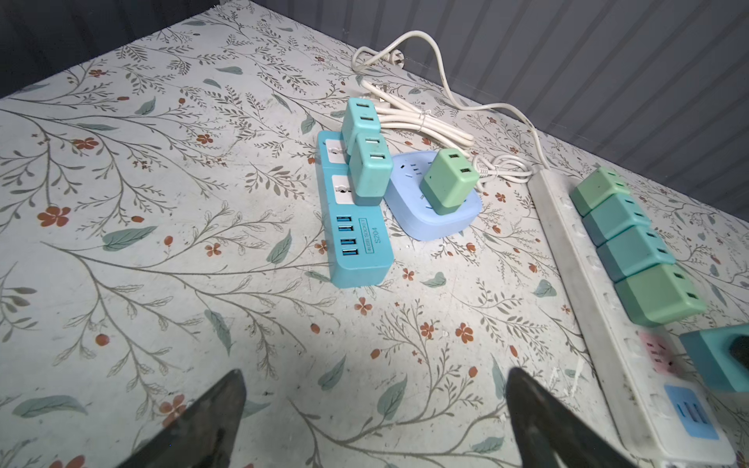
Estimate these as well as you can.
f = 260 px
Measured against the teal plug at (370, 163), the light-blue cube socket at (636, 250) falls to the right in the image.
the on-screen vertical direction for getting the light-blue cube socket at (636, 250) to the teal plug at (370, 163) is up
